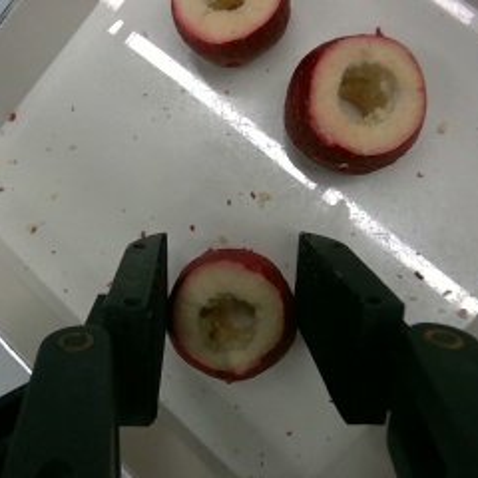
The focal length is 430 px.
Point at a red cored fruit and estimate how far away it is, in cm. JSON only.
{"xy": [230, 321], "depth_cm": 8.9}
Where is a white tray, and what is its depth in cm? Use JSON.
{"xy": [98, 142], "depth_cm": 12.6}
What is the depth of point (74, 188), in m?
0.127
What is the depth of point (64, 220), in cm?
12.7
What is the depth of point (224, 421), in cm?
11.5
